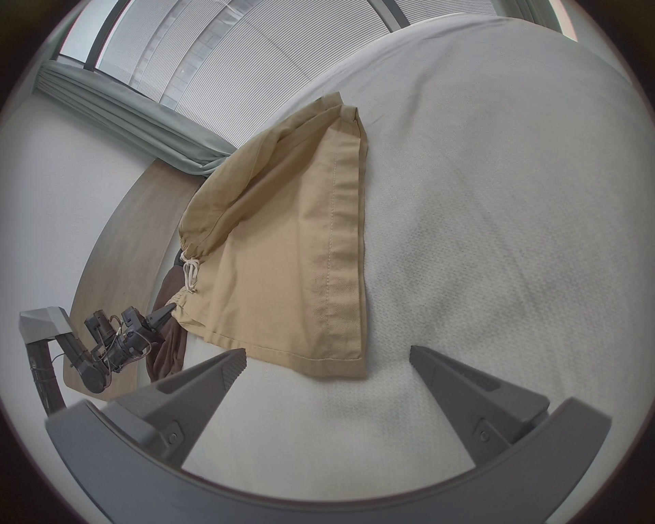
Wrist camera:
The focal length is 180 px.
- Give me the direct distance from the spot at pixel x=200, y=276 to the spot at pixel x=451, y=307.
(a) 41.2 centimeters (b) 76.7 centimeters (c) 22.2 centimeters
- (a) 41.2 centimeters
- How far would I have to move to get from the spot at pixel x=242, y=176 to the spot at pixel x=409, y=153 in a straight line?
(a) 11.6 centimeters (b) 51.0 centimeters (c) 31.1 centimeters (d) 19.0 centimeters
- (d) 19.0 centimeters
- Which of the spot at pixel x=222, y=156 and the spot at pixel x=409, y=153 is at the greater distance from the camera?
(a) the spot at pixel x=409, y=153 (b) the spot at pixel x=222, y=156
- (b) the spot at pixel x=222, y=156
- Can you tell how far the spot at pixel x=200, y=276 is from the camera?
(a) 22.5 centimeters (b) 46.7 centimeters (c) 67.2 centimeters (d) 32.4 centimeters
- (d) 32.4 centimeters
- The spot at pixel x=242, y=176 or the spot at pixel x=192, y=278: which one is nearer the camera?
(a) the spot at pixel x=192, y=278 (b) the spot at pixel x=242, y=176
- (b) the spot at pixel x=242, y=176
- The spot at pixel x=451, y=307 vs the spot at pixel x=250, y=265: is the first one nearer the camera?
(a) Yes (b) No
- (a) Yes
